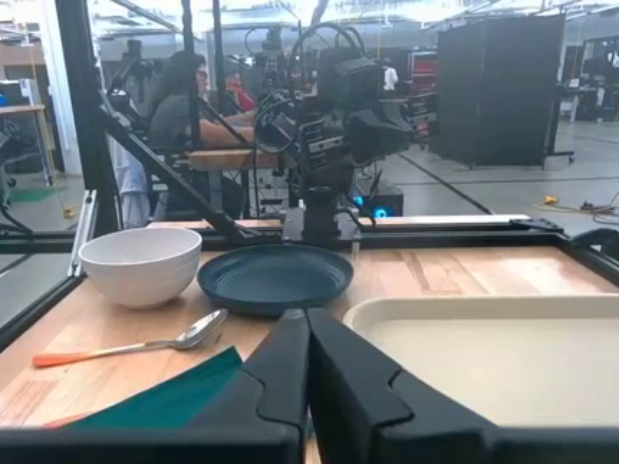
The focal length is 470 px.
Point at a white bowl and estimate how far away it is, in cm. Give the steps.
Location: (122, 270)
Edge pixels: (85, 268), (197, 268)
Span in pixels = 197 - 85 = 112 px
Actual span ≈ 12.7 cm
Depth = focal length * actual span / span in pixels = 470 * 12.7 / 112 = 53.3 cm
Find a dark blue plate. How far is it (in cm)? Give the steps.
Location: (260, 280)
Edge pixels: (198, 280), (351, 280)
Span in pixels = 351 - 198 = 153 px
Actual span ≈ 18.9 cm
Depth = focal length * actual span / span in pixels = 470 * 18.9 / 153 = 58.1 cm
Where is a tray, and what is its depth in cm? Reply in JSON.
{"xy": [605, 359], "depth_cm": 42.2}
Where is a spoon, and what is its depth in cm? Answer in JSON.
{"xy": [200, 335], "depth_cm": 47.1}
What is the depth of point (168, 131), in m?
2.149
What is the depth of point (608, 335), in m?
0.459
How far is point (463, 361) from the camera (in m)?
0.430
